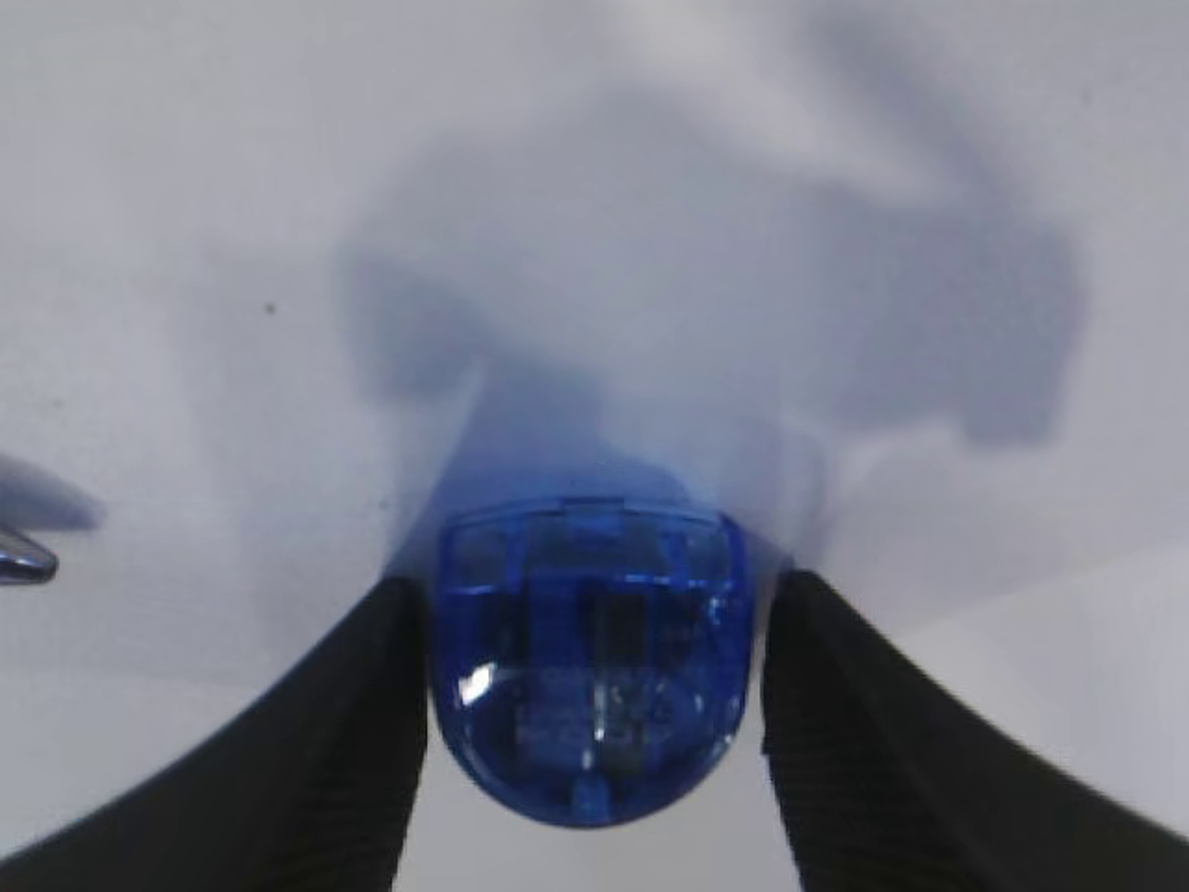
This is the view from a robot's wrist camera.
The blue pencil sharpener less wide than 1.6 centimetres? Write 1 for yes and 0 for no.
0

